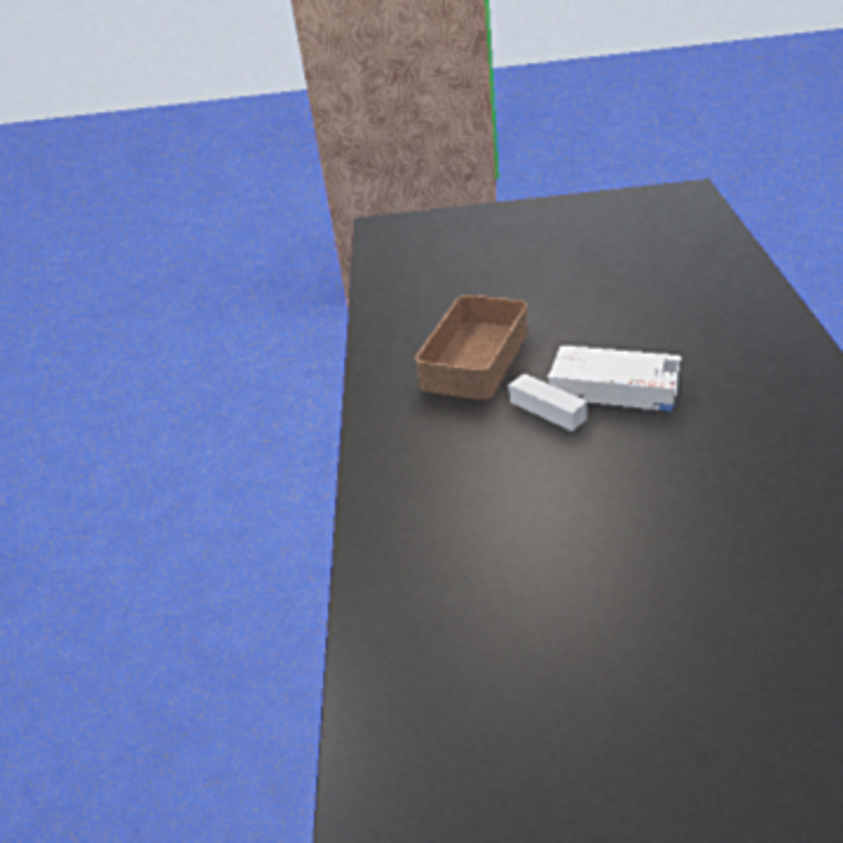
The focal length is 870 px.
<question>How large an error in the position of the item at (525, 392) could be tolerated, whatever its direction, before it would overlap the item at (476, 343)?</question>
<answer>23 mm.</answer>
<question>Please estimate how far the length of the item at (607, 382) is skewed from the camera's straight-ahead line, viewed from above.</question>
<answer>67°.</answer>
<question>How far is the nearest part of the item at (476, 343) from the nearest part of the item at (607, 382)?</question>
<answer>55 mm.</answer>
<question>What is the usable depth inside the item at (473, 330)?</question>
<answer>34 mm.</answer>
